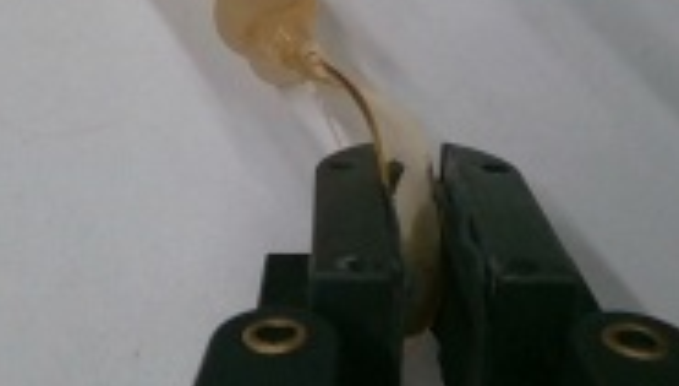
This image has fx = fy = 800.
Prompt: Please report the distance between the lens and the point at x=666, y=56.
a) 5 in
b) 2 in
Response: a

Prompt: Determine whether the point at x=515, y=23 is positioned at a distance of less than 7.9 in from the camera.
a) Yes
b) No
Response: a

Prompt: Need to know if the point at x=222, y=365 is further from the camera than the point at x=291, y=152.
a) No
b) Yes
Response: a

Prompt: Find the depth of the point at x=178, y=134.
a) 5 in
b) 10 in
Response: a

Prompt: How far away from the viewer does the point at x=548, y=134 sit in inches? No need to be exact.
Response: 5 in

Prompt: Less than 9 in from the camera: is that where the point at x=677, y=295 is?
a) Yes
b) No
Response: a

